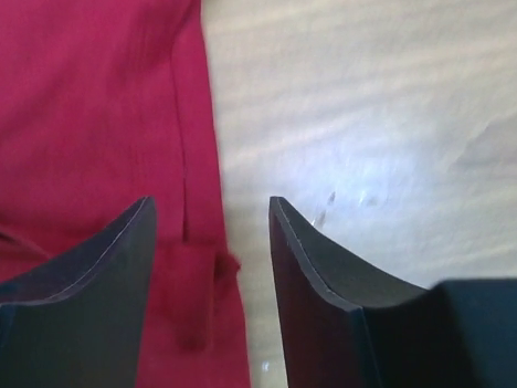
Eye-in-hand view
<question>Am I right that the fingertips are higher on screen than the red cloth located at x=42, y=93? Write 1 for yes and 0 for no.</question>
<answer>0.</answer>
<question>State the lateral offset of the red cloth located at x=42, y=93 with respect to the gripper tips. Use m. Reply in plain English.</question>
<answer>0.090 m to the left, approximately.</answer>
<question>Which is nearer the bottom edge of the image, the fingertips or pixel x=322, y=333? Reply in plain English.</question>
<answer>Pixel x=322, y=333 is nearer the bottom of the image than the fingertips.</answer>
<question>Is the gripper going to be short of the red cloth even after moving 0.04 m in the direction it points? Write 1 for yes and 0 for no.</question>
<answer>1</answer>
